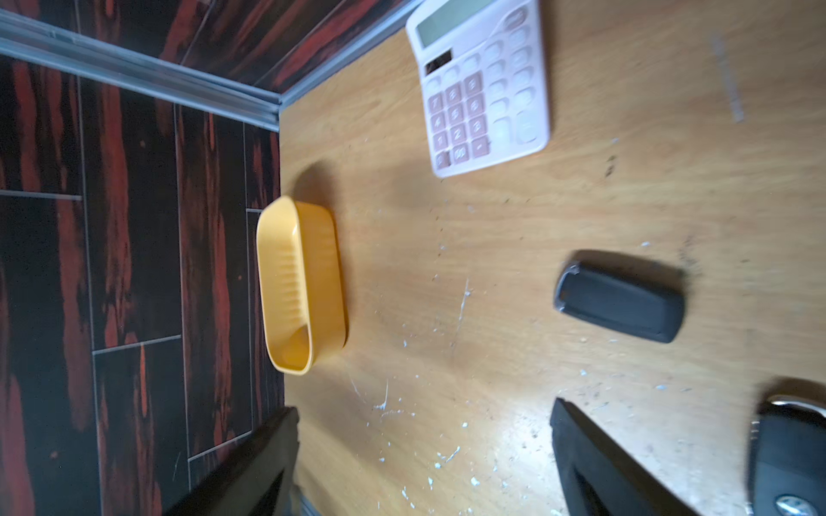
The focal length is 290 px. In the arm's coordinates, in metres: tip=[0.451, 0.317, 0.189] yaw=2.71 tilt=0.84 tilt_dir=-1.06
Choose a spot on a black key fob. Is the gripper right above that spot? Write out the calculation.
Black key fob: at (612, 302)
Going straight down, the gripper lands at: (573, 323)
Gap right in the picture ≈ 0.029 m
Gap up in the picture ≈ 0.021 m
Picture right, in the arm's axes = (cos(yaw), sin(yaw)) = (cos(2.71), sin(2.71)) = (-0.908, 0.418)
Picture up, in the arm's axes = (-sin(yaw), cos(yaw)) = (-0.418, -0.908)
Move = gap right × picture right + gap up × picture up = 0.029 × (-0.908, 0.418) + 0.021 × (-0.418, -0.908) = (-0.035, -0.007) m
New position = tip + move = (0.451, 0.317) + (-0.035, -0.007) = (0.416, 0.310) m
Distance to move = √((-0.035)² + (-0.007)²) = 0.036 m
Lined up (within 0.02 m)? 0.036 ≥ 0.02, so no
